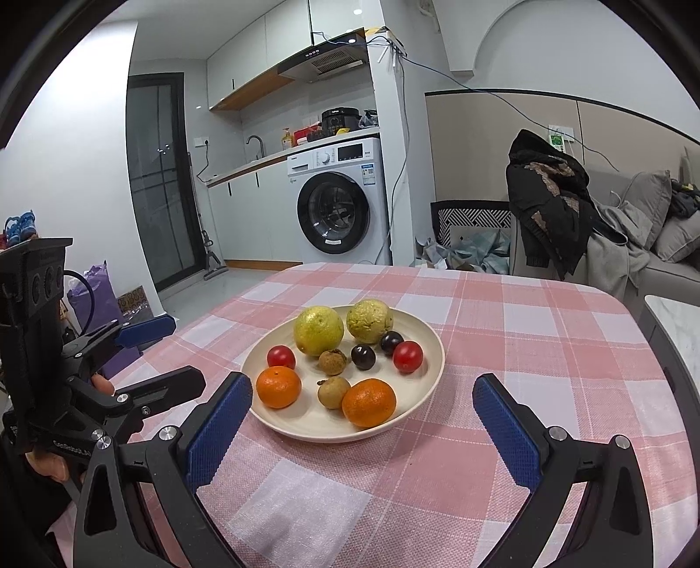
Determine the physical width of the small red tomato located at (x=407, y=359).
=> Measured across, the small red tomato located at (x=407, y=359) comes to 2.8 centimetres.
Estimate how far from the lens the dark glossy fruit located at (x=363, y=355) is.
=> The distance from the camera to the dark glossy fruit located at (x=363, y=355) is 25.1 centimetres.
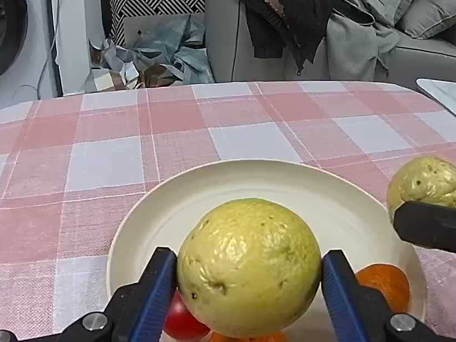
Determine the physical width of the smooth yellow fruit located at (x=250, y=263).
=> Measured across, the smooth yellow fruit located at (x=250, y=263) comes to 4.8 centimetres.
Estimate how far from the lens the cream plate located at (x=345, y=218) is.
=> The distance from the camera to the cream plate located at (x=345, y=218) is 25.2 centimetres.
